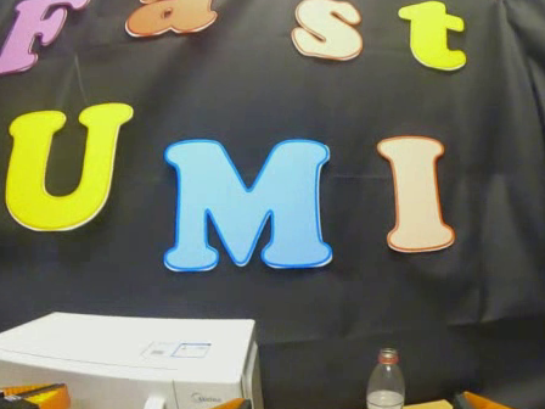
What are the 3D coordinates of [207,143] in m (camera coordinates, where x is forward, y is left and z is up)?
(0.825, 0.142, 0.150)

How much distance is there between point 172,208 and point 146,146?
168 mm

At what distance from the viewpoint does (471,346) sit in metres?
0.734

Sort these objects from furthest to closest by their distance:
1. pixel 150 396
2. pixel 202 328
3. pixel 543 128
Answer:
pixel 543 128, pixel 202 328, pixel 150 396

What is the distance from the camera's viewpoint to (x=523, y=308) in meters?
0.704

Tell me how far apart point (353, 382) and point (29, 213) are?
82.5cm

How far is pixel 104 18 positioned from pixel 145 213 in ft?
2.057

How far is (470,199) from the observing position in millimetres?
808

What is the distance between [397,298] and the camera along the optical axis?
2.515ft

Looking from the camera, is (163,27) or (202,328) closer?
(202,328)

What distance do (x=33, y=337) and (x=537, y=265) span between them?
3.311ft

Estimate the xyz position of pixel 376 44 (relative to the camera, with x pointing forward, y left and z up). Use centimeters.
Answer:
(89.9, -24.5, 47.1)

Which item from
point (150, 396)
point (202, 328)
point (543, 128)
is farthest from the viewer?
point (543, 128)

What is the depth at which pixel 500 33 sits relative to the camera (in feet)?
2.948

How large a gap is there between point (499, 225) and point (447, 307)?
0.246 meters

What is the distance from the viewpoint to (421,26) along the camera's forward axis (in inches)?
35.94

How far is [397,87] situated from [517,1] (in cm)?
56.6

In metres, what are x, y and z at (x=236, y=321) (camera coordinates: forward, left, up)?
(0.682, 0.071, -0.240)

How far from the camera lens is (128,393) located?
392 millimetres

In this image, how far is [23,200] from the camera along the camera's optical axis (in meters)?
0.771

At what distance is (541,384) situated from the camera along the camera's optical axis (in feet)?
2.083

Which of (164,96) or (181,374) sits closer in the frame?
(181,374)
